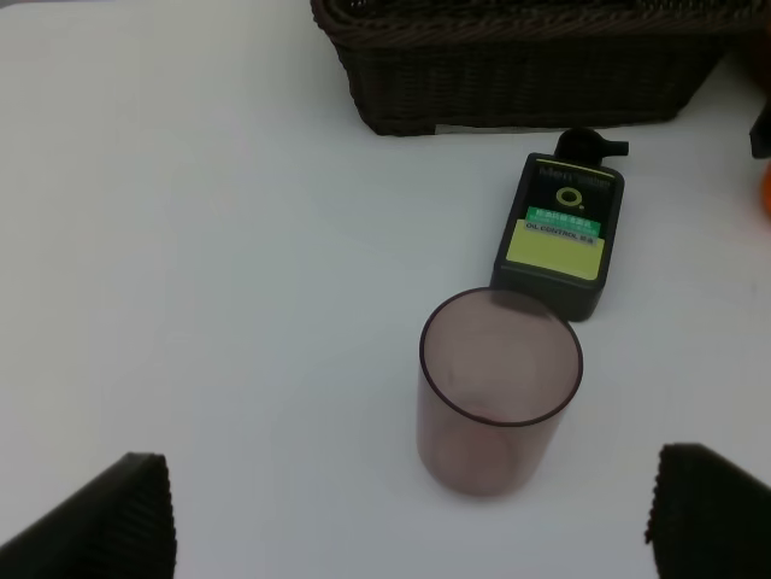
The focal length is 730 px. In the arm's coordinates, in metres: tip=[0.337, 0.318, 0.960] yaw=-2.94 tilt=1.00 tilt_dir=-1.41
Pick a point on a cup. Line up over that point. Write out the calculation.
Cup: at (501, 392)
Going straight down, the gripper lands: below the image
Gap right in the image ~ 0.068 m
Gap up in the image ~ 0.127 m
Image right, in the arm's axes = (cos(yaw), sin(yaw)) = (cos(-2.94), sin(-2.94)) = (-0.980, -0.200)
Image up, in the arm's axes = (-sin(yaw), cos(yaw)) = (0.200, -0.980)
Move = gap right * image right + gap up * image up = 0.068 * (-0.980, -0.200) + 0.127 * (0.200, -0.980) = (-0.041, -0.138) m
New position = tip + move = (0.337, 0.318) + (-0.041, -0.138) = (0.296, 0.180) m
Length of the move = sqrt((-0.041)**2 + (-0.138)**2) = 0.144 m
Lined up before moving (within 0.02 m)? 0.144 >= 0.02, so no
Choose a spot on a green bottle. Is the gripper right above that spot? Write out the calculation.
Green bottle: at (560, 235)
Going straight down, the gripper lands: below the image
Gap right in the image ~ 0.111 m
Gap up in the image ~ 0.227 m
Image right, in the arm's axes = (cos(yaw), sin(yaw)) = (cos(-2.94), sin(-2.94)) = (-0.980, -0.200)
Image up, in the arm's axes = (-sin(yaw), cos(yaw)) = (0.200, -0.980)
Move = gap right * image right + gap up * image up = 0.111 * (-0.980, -0.200) + 0.227 * (0.200, -0.980) = (-0.063, -0.245) m
New position = tip + move = (0.337, 0.318) + (-0.063, -0.245) = (0.274, 0.073) m
Length of the move = sqrt((-0.063)**2 + (-0.245)**2) = 0.253 m
Lined up (within 0.02 m)? 0.253 >= 0.02, so no
